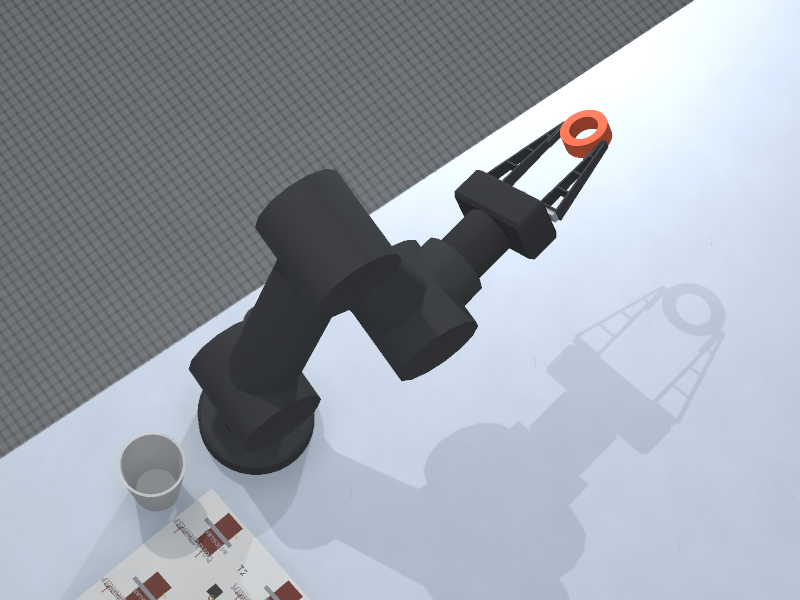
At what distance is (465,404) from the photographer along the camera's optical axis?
2.591 meters

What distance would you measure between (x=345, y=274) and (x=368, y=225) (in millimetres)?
61

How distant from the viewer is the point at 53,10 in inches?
136.55

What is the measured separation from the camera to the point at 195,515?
2520 millimetres

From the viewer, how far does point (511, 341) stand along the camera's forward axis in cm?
262.1

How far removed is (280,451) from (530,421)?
0.942 ft

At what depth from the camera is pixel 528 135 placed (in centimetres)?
271.7

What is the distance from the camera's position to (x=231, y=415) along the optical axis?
242.1 cm

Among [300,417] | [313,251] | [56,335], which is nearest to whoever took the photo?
[313,251]

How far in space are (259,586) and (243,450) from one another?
0.150 meters

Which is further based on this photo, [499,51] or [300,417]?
[499,51]

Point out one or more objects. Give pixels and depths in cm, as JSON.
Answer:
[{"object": "cup", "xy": [152, 469], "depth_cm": 254.4}]

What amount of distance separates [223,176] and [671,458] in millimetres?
1046

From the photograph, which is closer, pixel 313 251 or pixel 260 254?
pixel 313 251

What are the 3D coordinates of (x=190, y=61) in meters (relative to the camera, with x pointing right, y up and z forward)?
(-0.315, 0.359, 3.447)

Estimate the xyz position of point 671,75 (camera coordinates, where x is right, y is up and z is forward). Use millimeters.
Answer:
(326, 270, 2754)

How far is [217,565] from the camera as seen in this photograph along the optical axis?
2.500m

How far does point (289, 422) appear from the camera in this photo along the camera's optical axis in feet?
8.059
